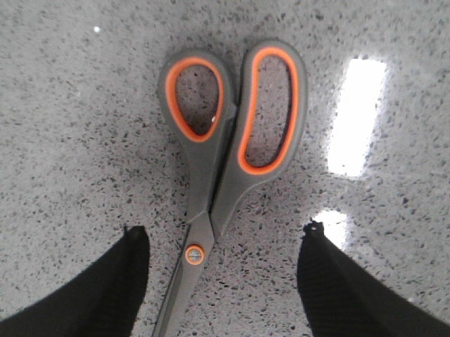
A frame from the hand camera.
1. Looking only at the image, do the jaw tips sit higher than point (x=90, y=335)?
Yes.
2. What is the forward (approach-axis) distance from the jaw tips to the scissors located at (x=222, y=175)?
7.0 cm more.
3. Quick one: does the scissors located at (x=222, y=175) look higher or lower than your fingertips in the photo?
In the photo, the scissors located at (x=222, y=175) appears higher than the fingertips.
